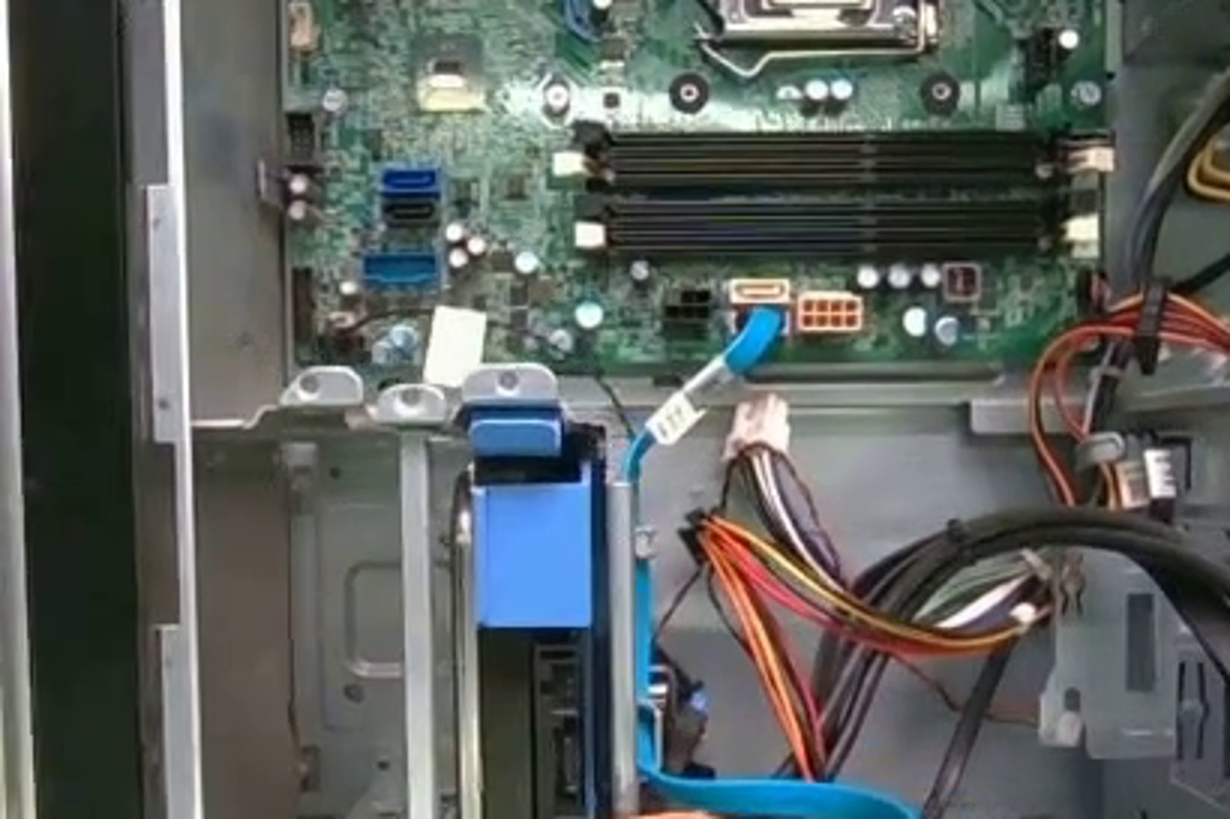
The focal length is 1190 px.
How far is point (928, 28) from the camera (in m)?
0.354
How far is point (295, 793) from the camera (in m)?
0.361
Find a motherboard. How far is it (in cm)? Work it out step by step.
Pixel: (661, 58)
Opposite edges: (289, 75), (1105, 75)
Span in the image = 1105 - 289 = 816 px
Real span ~ 24.8 cm
Distance = focal length * real span / span in the image = 1190 * 24.8 / 816 = 36.2 cm
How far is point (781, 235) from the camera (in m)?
0.354
